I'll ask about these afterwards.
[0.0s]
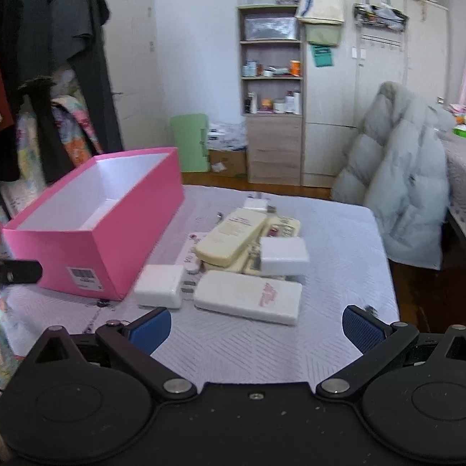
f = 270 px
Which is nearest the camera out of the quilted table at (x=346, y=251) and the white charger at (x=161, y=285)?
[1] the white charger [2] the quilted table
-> 1
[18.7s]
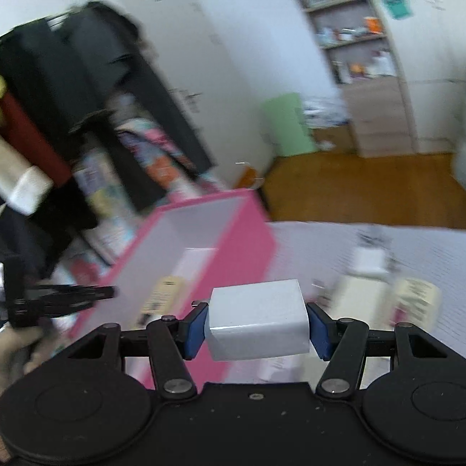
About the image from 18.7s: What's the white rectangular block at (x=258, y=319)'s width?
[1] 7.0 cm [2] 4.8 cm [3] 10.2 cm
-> 2
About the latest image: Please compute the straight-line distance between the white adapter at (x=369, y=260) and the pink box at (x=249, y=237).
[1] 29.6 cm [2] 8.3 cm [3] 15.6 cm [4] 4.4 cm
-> 3
